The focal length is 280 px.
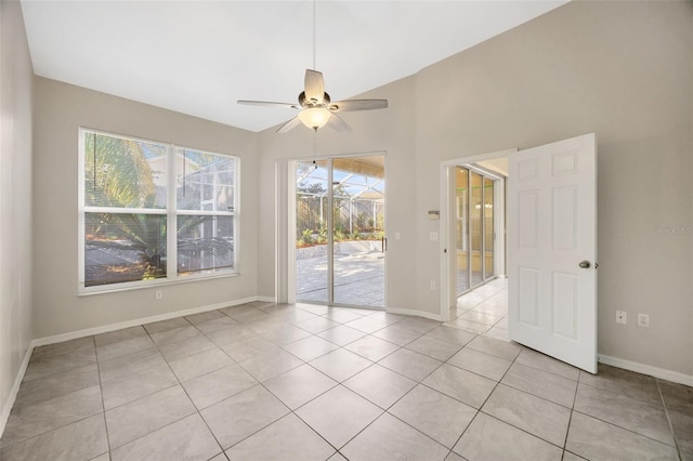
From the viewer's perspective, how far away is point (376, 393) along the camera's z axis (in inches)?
85.9

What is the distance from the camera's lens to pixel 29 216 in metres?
2.81

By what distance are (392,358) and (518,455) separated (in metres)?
1.28

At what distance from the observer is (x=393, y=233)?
415 cm

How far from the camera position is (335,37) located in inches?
117

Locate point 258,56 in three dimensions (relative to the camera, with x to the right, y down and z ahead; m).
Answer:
(-0.98, -1.93, 3.10)

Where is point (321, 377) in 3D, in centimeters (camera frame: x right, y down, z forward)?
(-22, 128, 243)

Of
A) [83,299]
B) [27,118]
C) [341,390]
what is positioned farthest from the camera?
[83,299]

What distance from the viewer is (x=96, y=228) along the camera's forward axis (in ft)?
11.3

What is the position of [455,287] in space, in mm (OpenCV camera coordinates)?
(1604, 838, 4109)

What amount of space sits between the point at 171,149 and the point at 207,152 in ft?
1.63

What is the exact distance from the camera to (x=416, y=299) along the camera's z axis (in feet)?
13.2

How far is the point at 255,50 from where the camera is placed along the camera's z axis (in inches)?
118

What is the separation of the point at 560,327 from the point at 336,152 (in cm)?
355

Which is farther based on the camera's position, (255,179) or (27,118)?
(255,179)

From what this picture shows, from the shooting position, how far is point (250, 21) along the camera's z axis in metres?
2.61

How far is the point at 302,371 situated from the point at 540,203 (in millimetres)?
2854

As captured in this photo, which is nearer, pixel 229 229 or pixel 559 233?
pixel 559 233

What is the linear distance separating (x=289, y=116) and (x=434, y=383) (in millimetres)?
4130

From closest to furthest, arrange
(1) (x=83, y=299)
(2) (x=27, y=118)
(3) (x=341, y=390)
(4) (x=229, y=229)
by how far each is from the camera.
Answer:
(3) (x=341, y=390) → (2) (x=27, y=118) → (1) (x=83, y=299) → (4) (x=229, y=229)

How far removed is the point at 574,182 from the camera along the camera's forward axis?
2.57 m

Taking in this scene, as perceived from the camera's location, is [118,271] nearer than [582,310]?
No

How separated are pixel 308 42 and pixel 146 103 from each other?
8.00 ft
